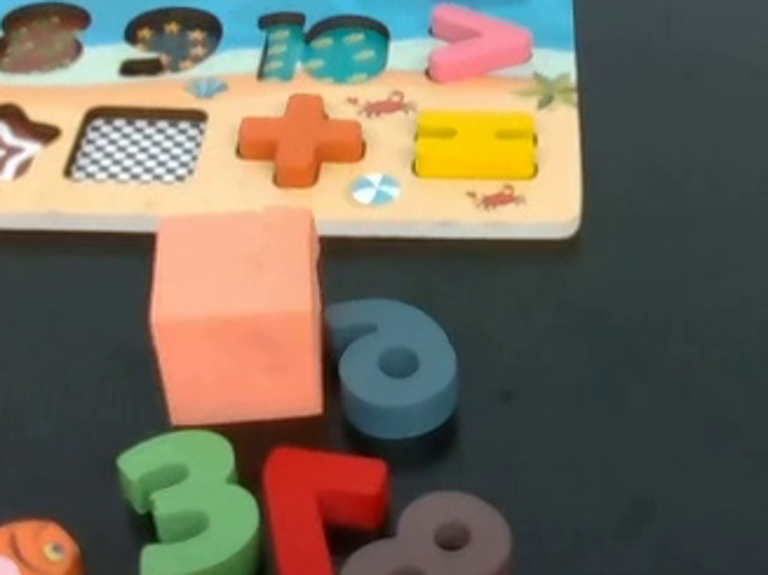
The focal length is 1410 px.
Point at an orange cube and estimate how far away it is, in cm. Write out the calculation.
Location: (233, 315)
Edges: (230, 214), (241, 428)
Apparent size = √((241 - 230)² + (428 - 214)²) = 214 px
Real size ≈ 4.5 cm
Depth = focal length × real size / apparent size = 1410 × 4.5 / 214 = 29.6 cm
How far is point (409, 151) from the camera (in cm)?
37.0
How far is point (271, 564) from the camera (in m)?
0.265
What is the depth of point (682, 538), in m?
0.282
